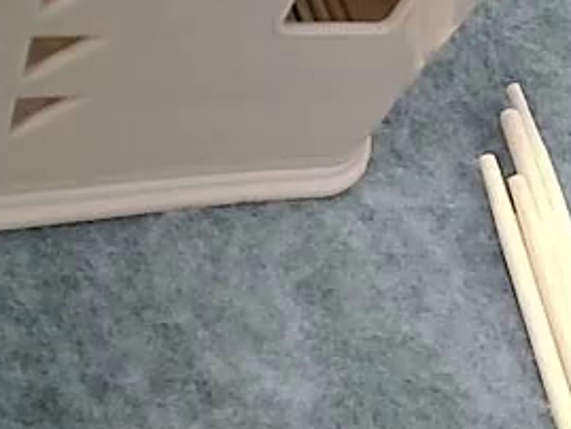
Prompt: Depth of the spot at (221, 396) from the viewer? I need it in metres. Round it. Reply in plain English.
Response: From the lens, the spot at (221, 396) is about 0.19 metres away.

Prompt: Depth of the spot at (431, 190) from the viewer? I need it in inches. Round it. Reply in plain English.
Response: In this image, the depth of the spot at (431, 190) is roughly 9 inches.

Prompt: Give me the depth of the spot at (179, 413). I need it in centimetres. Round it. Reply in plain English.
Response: From where the picture was taken, the spot at (179, 413) is about 18 centimetres away.

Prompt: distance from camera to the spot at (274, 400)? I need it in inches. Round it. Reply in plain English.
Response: The distance between the lens and the spot at (274, 400) is 7 inches.

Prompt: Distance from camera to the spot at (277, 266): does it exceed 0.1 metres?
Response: Yes.

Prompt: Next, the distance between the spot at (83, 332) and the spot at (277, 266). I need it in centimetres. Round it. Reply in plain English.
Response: Straight-line distance, the spot at (83, 332) to the spot at (277, 266): 4 centimetres.

